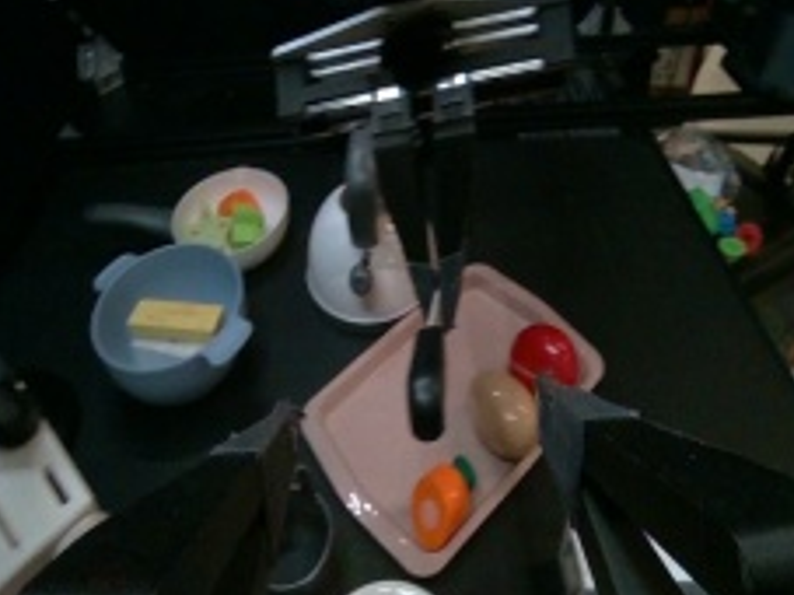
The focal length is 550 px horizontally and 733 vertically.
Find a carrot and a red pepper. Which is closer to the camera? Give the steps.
Carrot: pixel (445, 505), depth ≈ 35.0 cm
Red pepper: pixel (550, 355), depth ≈ 40.2 cm
Compare the depths: 35.0 < 40.2
Closer: carrot
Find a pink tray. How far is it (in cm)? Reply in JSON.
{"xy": [365, 442], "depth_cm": 40.9}
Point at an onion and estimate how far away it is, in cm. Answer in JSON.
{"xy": [508, 414], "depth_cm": 38.2}
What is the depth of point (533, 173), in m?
0.596
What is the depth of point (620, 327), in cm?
46.8
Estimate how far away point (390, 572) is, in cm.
35.5
